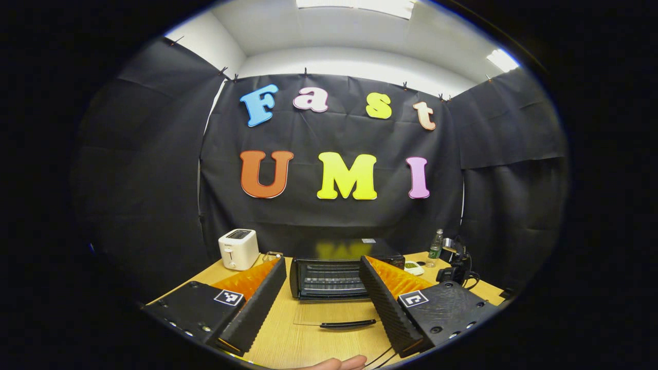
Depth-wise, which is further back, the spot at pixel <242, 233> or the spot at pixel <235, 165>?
I'd go with the spot at pixel <235, 165>.
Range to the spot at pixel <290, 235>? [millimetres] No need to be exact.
About 794 millimetres.
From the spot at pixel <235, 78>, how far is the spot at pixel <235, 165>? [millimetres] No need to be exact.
~818 millimetres
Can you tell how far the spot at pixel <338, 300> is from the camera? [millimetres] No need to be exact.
The depth is 372 millimetres.
